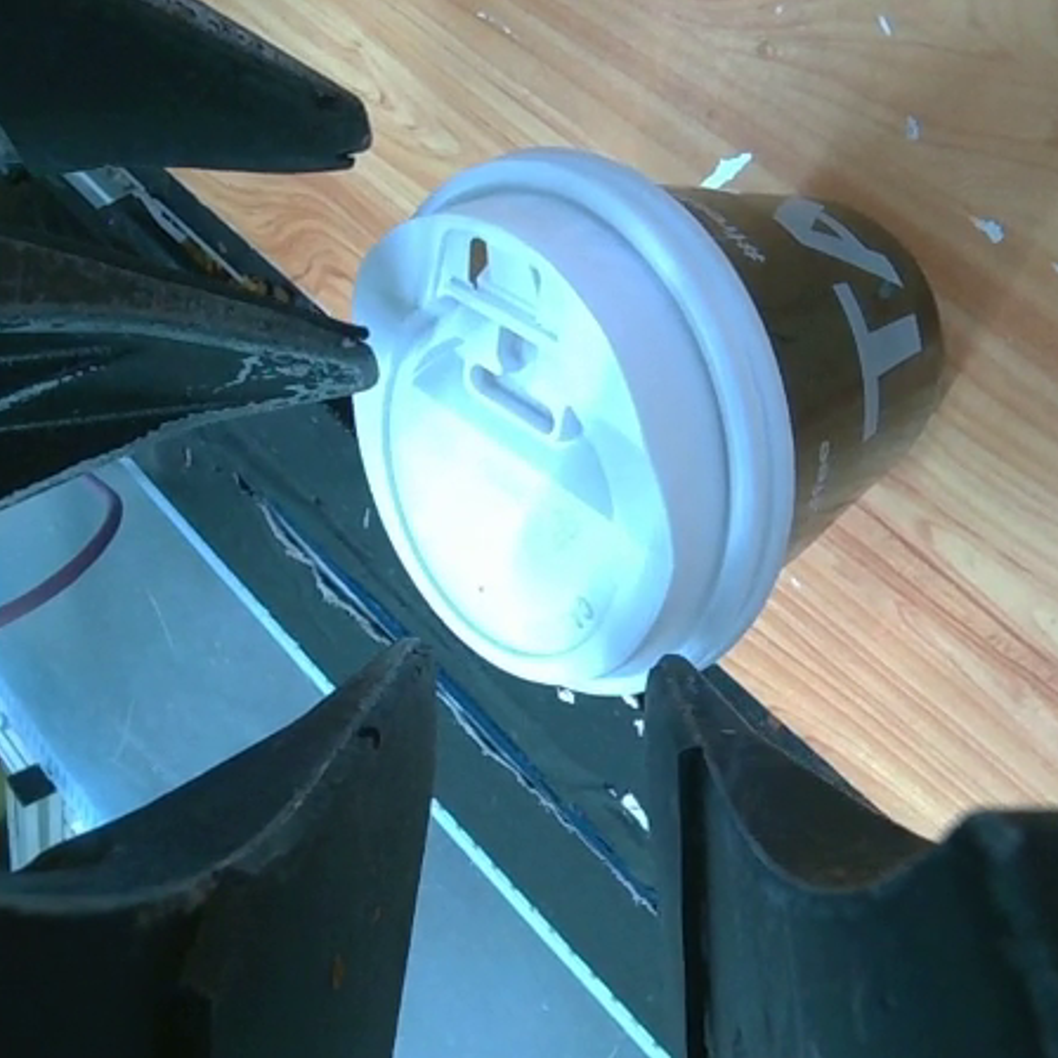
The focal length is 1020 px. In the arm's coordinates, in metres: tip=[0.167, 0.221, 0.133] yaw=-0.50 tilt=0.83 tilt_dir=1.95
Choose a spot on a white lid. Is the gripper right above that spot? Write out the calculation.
White lid: at (584, 511)
Where the gripper would land: (590, 633)
Offset right in the picture ~ -0.002 m
Offset up in the picture ~ 0.020 m
Picture right, in the arm's axes = (cos(yaw), sin(yaw)) = (cos(-0.50), sin(-0.50)) = (0.878, -0.479)
Picture up, in the arm's axes = (-sin(yaw), cos(yaw)) = (0.479, 0.878)
Move = offset right * picture right + offset up * picture up = -0.002 * (0.878, -0.479) + 0.020 * (0.479, 0.878) = (0.008, 0.019) m
Target = tip + move = (0.167, 0.221) + (0.008, 0.019) = (0.175, 0.240) m
Length of the move = sqrt(0.008**2 + 0.019**2) = 0.021 m
Lined up (within 0.02 m)? 0.021 >= 0.02, so no
